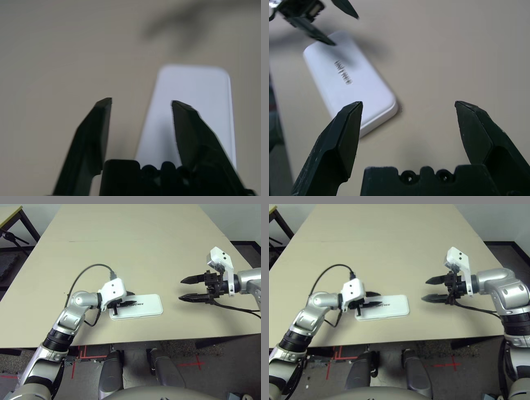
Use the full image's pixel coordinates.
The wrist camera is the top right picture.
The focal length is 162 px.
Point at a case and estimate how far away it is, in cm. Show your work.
Location: (350, 77)
Endpoints: (323, 99), (373, 66)
Apparent size = √((373 - 323)² + (99 - 66)²) = 60 px
Actual size ≈ 9.6 cm
Distance from the camera = focal length · actual size / apparent size = 162 · 9.6 / 60 = 25.9 cm
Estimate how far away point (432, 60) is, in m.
0.274
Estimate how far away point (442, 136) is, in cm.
21.1
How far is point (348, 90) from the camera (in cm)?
25.1
